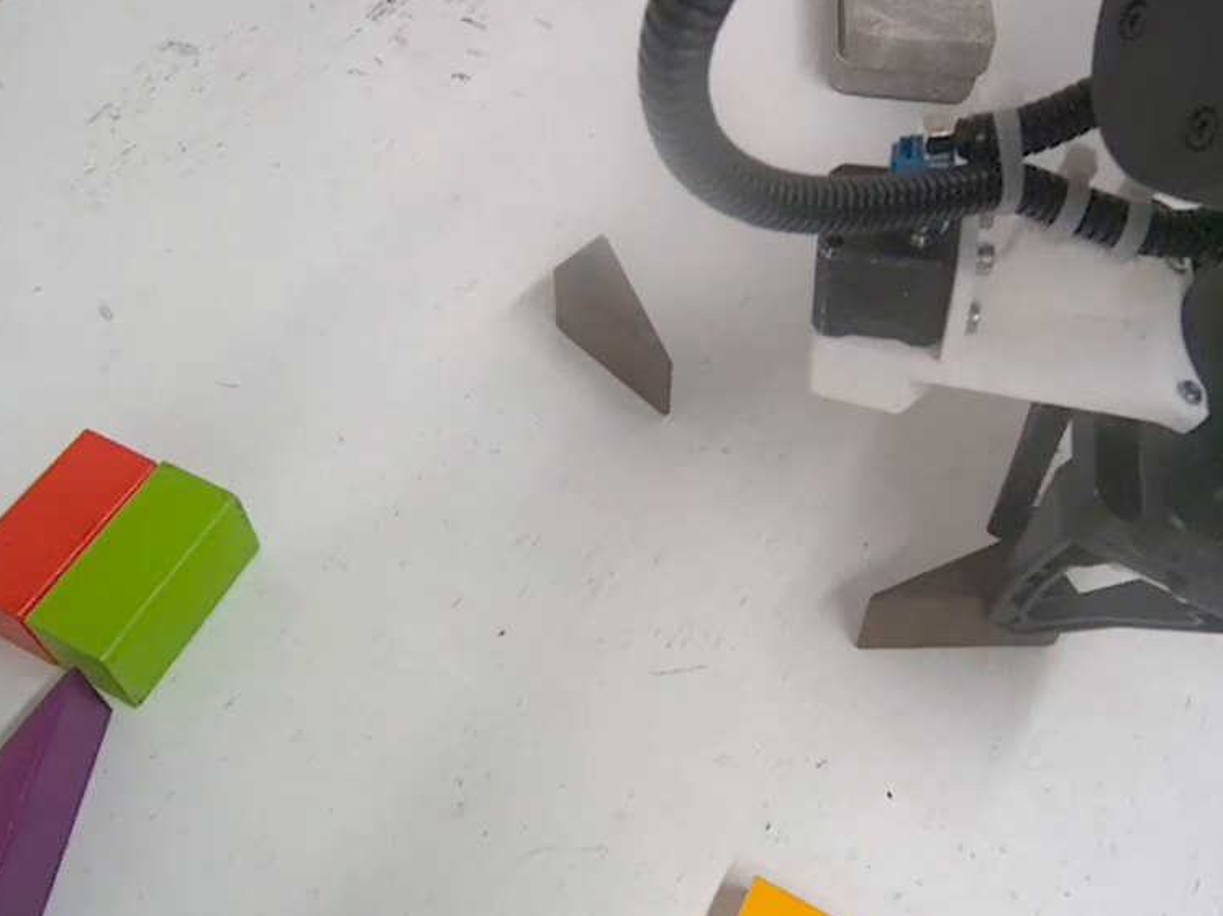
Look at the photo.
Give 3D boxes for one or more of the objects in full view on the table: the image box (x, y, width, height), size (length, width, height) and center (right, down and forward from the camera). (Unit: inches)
1. green block: [28, 465, 229, 240]; [2.4, 1.3, 1.2]; [-5.5, 1.6, 13.6] in

